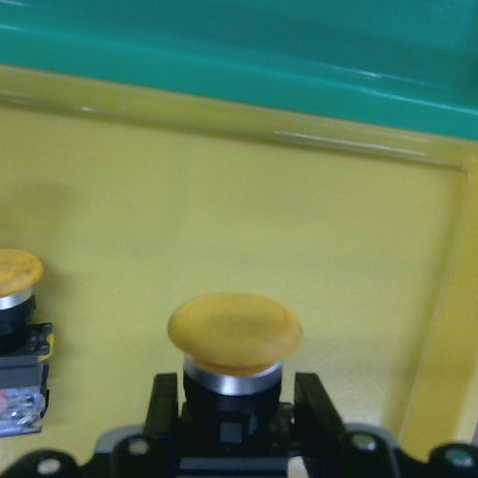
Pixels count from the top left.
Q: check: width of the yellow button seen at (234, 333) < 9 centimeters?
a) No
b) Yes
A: b
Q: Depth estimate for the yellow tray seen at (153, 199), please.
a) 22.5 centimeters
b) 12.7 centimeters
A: a
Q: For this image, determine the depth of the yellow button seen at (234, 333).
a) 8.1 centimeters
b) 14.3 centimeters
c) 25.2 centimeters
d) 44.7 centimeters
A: b
